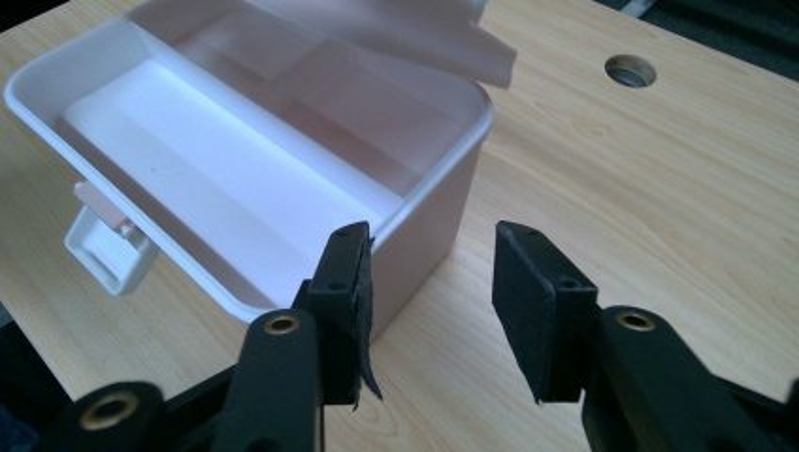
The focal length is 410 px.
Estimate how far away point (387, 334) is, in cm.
27.6
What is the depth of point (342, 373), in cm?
7.5
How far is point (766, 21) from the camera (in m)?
1.440
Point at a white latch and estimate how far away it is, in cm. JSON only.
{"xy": [106, 242], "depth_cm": 19.5}
